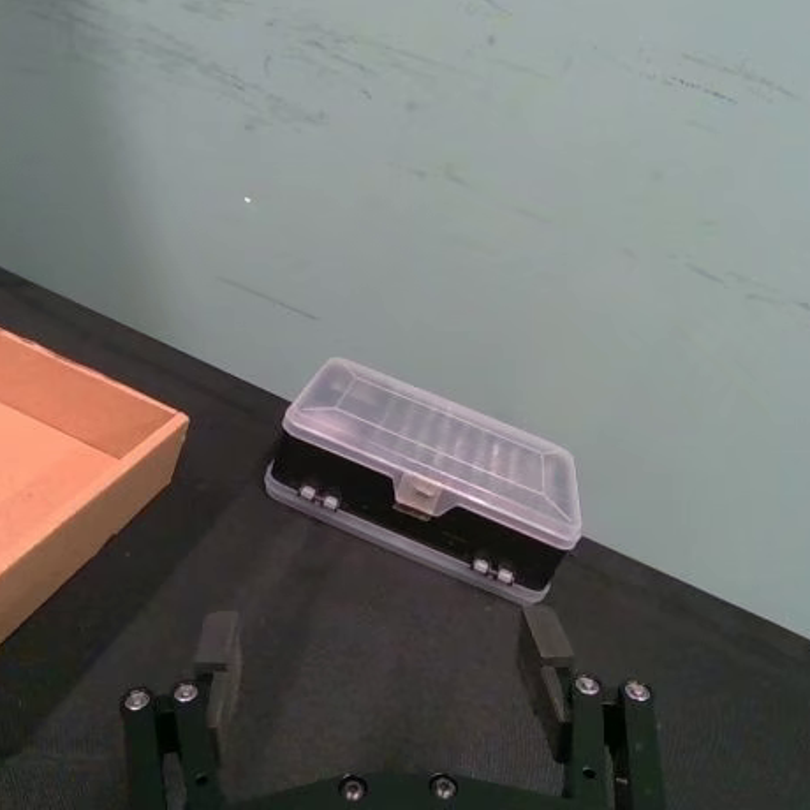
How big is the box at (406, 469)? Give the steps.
True span: about 15.1 cm
Opposite edges: (283, 418), (576, 540)
Span in pixels = sqrt((576 - 283)^2 + (540 - 418)^2) = 317 px
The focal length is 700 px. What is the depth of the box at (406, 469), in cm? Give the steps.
Depth = focal length * true span / span in pixels = 700 * 15.1 / 317 = 33.3 cm
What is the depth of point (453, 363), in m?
0.695
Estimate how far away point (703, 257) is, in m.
0.585
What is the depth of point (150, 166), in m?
0.729
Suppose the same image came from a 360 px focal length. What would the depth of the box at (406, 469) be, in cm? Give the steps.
Depth = focal length * true span / span in pixels = 360 * 15.1 / 317 = 17.1 cm
